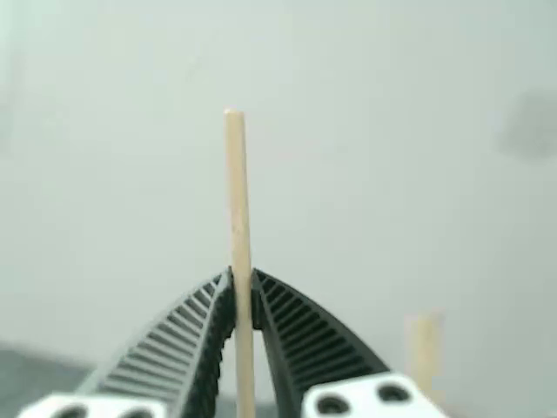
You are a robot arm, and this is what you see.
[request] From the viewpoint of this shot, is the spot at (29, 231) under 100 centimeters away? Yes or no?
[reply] yes
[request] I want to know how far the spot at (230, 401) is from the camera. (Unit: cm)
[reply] 46 centimeters
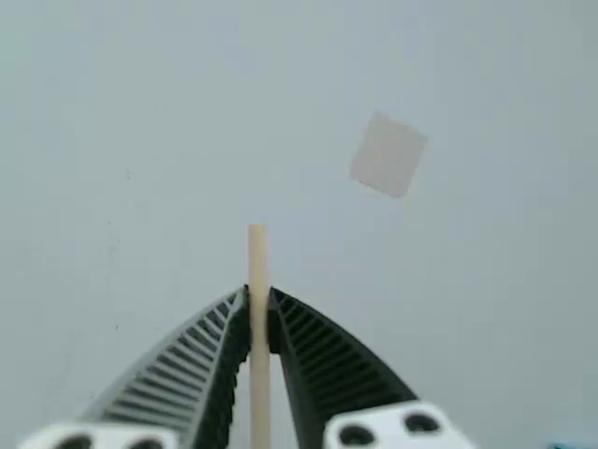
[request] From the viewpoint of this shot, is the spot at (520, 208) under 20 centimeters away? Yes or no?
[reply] no
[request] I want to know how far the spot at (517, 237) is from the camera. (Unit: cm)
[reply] 35 centimeters
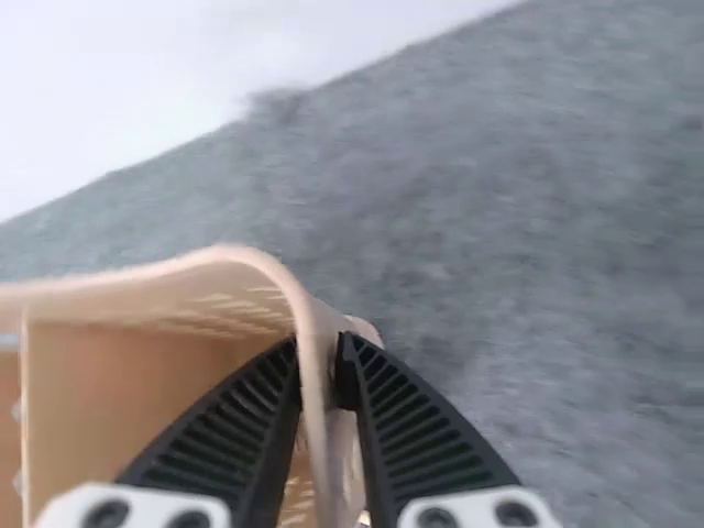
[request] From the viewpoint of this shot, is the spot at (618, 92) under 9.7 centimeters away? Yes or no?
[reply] no
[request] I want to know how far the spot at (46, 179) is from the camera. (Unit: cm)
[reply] 38 centimeters
